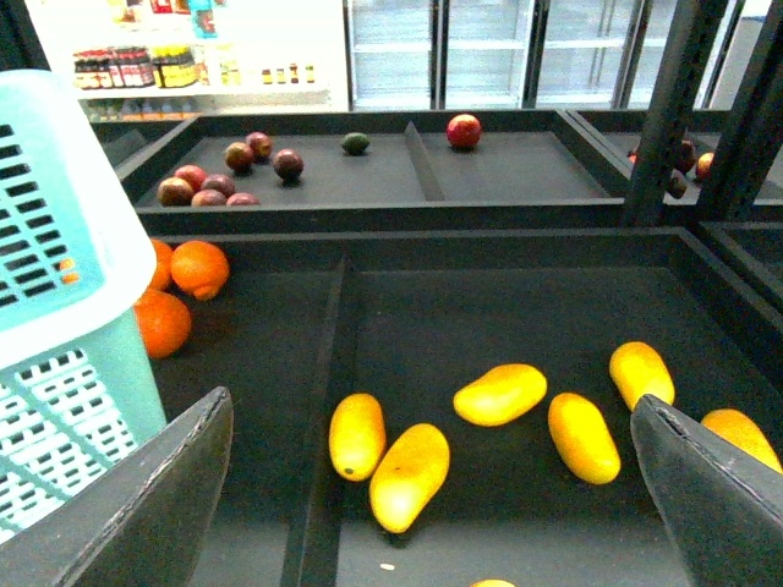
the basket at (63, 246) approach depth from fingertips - 312mm
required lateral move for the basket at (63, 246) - Left
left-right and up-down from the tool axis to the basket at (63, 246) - Left 297mm, then down 102mm
